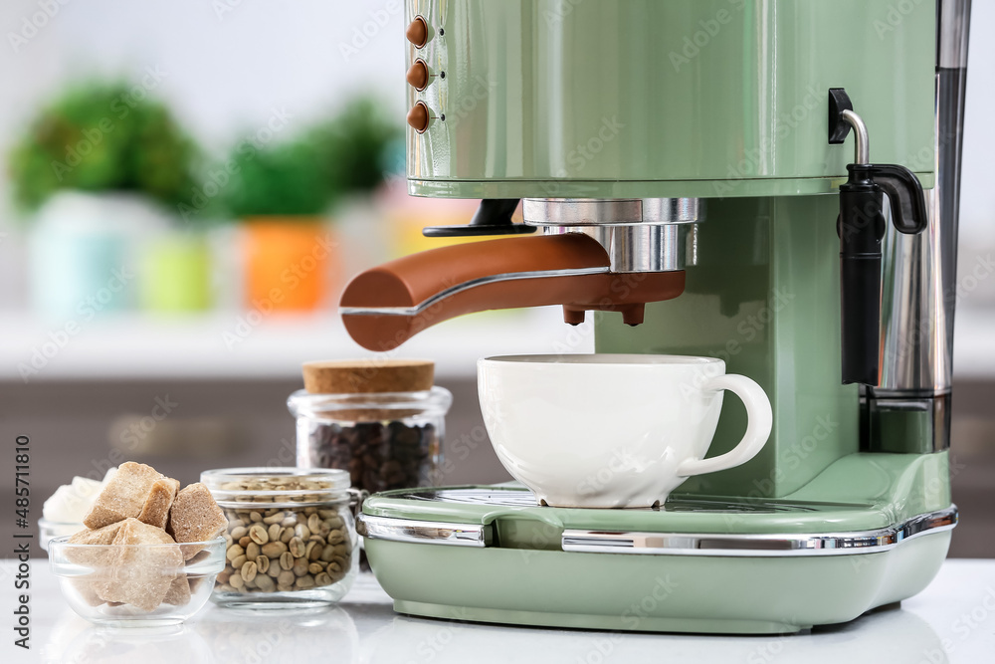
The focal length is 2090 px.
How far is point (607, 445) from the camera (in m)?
0.835
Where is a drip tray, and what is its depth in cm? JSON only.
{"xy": [643, 525], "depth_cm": 82.7}
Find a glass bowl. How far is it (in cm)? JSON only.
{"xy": [136, 580], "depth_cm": 83.9}
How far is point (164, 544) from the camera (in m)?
0.836
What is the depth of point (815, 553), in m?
0.815
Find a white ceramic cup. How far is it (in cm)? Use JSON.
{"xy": [612, 423], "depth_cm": 83.3}
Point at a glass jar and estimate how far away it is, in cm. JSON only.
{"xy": [374, 434], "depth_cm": 98.2}
